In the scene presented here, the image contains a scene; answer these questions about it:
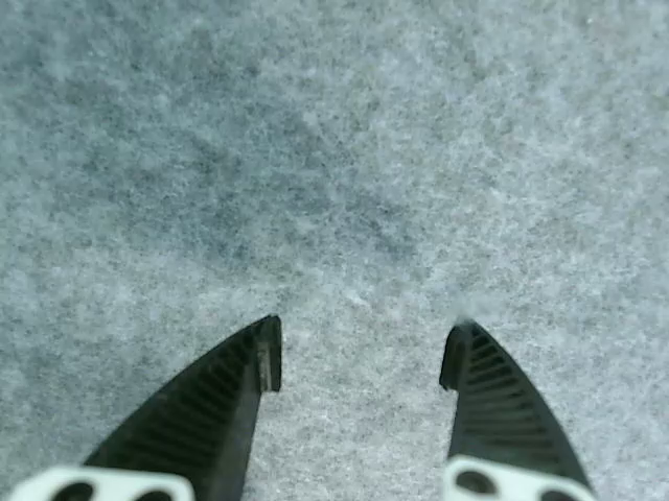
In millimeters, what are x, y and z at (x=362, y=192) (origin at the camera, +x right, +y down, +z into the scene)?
(10, -16, 138)

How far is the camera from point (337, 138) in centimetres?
13.4

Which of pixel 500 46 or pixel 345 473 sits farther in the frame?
pixel 345 473

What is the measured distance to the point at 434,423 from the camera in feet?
0.52

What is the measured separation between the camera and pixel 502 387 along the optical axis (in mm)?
98

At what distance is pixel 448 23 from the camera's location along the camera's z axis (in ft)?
0.42

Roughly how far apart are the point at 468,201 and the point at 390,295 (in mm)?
37

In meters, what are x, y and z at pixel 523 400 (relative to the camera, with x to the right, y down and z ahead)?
(0.039, 0.031, 0.094)

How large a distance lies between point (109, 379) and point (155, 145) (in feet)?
0.24

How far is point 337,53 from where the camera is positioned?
128 millimetres

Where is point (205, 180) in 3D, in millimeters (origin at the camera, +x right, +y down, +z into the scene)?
(-35, -19, 135)

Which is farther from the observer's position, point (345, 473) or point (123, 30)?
point (345, 473)

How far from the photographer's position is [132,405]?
0.15 m

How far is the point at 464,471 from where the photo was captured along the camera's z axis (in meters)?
0.08

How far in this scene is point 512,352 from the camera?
0.15 metres

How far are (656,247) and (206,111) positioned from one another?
0.14 metres

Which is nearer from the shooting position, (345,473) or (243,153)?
(243,153)

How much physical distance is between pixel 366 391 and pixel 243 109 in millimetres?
96

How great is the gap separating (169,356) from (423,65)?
4.51 inches

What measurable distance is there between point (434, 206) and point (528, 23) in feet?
0.18

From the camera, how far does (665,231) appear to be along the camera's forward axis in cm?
14.5
